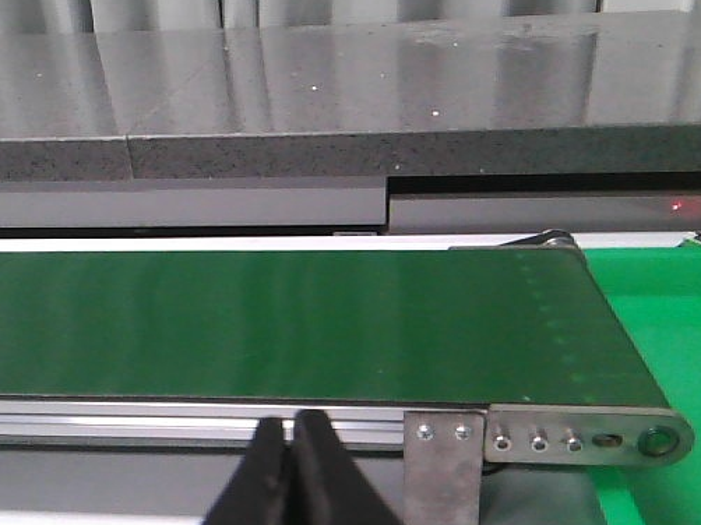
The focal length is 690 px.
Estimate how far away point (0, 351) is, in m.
0.35
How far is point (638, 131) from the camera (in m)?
0.54
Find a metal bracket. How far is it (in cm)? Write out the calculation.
Position in the image: (444, 440)
Endpoints: (405, 471), (481, 471)
Size in pixels = 481 - 405 = 76 px
True size ≈ 3.2 cm
Distance = focal length * true size / size in pixels = 690 * 3.2 / 76 = 29.1 cm
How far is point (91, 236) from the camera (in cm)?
65.0
